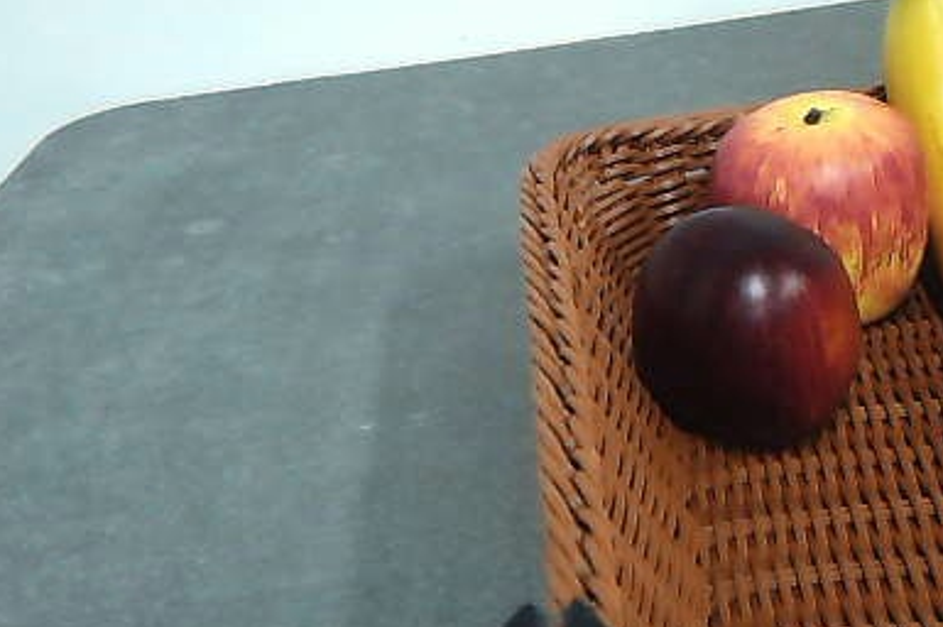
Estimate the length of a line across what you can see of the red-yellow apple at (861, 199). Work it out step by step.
Actual size: about 6.9 cm
Endpoints: (755, 110), (924, 252)
Size in the image = sqrt((924 - 755)^2 + (252 - 110)^2) = 221 px
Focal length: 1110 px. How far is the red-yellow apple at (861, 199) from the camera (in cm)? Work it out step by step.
Distance from the camera = focal length * actual size / size in the image = 1110 * 6.9 / 221 = 34.7 cm
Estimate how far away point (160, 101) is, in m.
0.71
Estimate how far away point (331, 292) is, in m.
0.45
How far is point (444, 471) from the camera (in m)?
0.34
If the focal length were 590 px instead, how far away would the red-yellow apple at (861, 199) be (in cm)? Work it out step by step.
Distance from the camera = focal length * actual size / size in the image = 590 * 6.9 / 221 = 18.4 cm
